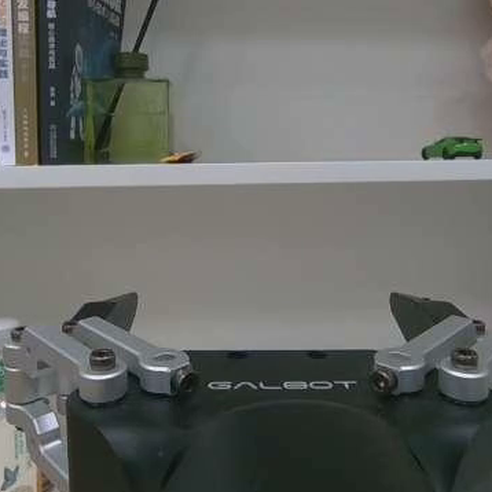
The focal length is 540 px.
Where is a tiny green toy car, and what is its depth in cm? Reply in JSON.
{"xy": [452, 147], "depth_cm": 55.6}
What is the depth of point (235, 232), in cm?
70.7
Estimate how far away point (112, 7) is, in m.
0.636
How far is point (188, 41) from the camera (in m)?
0.692
